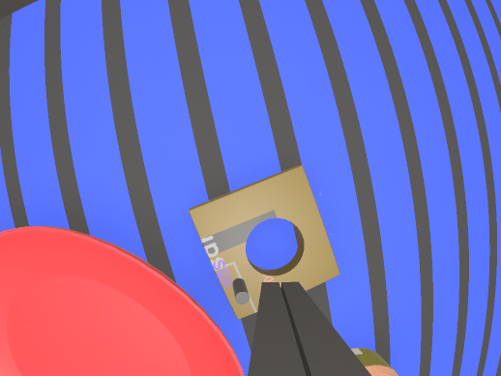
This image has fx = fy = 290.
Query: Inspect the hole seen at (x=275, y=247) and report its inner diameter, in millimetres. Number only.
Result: 36
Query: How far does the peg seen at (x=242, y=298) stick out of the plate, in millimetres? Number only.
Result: 21
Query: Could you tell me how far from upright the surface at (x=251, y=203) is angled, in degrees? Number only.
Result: 90
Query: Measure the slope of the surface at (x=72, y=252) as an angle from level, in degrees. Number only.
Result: 26
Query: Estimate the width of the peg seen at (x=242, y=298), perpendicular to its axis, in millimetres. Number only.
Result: 8
